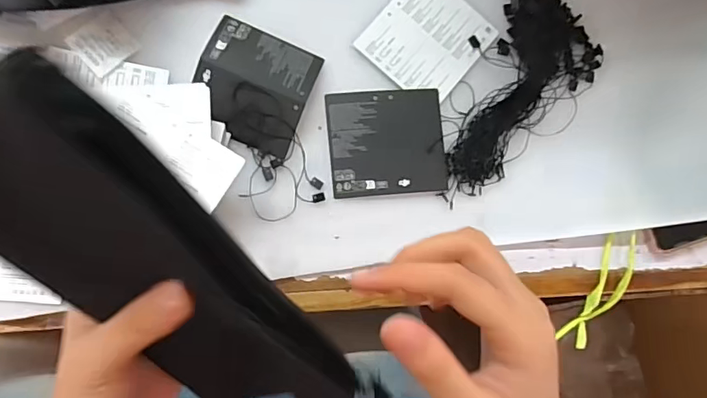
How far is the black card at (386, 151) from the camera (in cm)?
40.7
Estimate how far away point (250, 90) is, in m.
0.39
